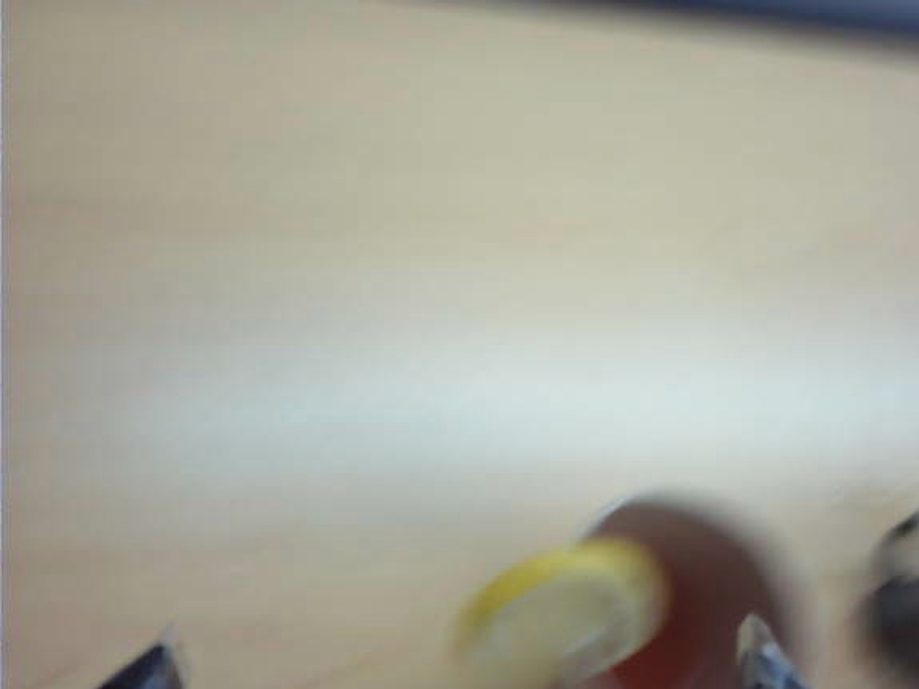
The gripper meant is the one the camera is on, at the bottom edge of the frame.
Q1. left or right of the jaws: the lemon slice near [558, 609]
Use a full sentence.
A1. In this image, the lemon slice near [558, 609] sits on the gripper's right.

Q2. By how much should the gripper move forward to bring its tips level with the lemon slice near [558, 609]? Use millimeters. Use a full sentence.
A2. Counting only the direction the gripper points, the lemon slice near [558, 609] is ahead of the jaw tips by 68 mm.

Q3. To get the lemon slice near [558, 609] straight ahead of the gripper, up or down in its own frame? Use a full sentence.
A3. In gripper coordinates, the vertical direction toward the lemon slice near [558, 609] is down.

